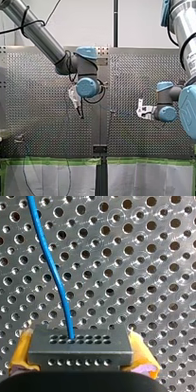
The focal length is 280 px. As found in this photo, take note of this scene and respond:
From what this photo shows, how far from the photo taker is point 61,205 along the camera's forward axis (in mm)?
251

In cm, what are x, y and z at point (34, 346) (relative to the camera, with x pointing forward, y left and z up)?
(11.2, 2.5, -2.1)

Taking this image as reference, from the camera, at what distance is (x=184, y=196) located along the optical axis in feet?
0.813

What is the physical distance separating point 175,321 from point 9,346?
178 mm

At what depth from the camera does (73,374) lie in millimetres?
84

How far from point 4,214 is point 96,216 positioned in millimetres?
83

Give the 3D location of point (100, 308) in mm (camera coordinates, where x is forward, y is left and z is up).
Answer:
(288, -3, -14)

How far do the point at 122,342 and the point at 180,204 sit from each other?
0.175 meters

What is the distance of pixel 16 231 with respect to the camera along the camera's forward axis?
260mm

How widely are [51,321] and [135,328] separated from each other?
0.288ft

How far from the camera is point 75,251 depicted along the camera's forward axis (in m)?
0.266

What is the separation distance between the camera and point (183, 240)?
10.29 inches

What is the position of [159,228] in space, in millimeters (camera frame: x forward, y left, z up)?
(258, -54, 57)

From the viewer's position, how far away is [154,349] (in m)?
0.305

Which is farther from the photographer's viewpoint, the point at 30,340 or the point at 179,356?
the point at 179,356

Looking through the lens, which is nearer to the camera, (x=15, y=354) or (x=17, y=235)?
(x=15, y=354)

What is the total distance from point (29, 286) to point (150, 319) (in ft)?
0.414

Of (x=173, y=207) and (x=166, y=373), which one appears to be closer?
(x=173, y=207)

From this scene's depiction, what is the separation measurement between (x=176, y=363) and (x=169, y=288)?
0.086 m

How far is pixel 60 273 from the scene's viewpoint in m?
0.275

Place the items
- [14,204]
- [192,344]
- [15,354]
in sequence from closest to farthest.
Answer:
1. [15,354]
2. [14,204]
3. [192,344]

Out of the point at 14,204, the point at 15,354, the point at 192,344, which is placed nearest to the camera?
the point at 15,354

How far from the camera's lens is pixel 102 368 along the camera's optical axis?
0.371 ft
